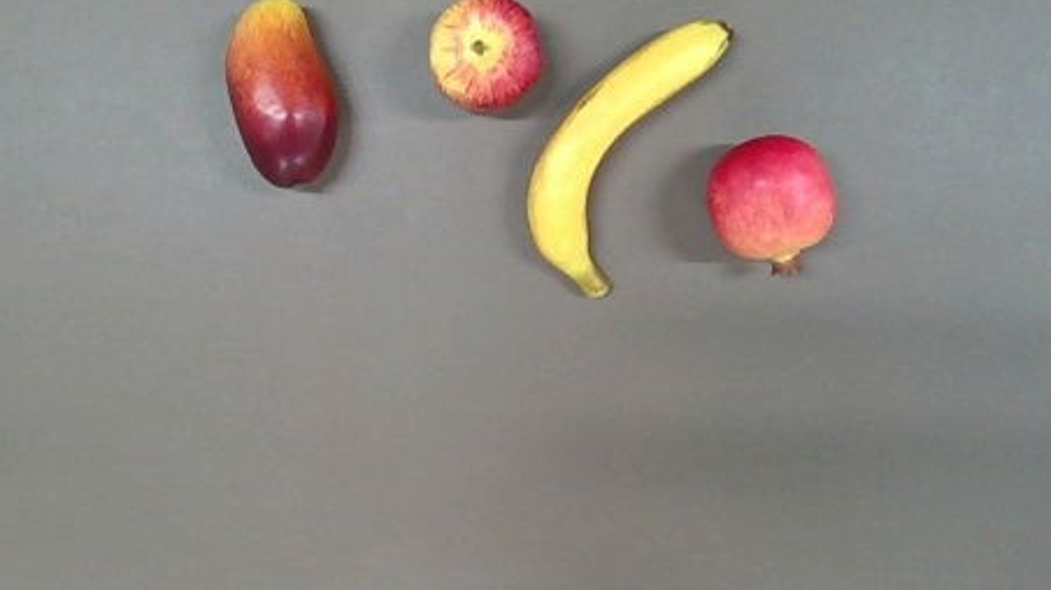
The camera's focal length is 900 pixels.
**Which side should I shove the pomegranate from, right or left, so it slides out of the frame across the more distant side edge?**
Right

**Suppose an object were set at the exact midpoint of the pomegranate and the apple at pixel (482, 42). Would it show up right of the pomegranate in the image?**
No

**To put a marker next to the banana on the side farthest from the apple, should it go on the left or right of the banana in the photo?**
Right

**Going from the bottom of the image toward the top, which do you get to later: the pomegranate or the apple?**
The apple

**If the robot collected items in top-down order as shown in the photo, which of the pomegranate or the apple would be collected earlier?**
The apple

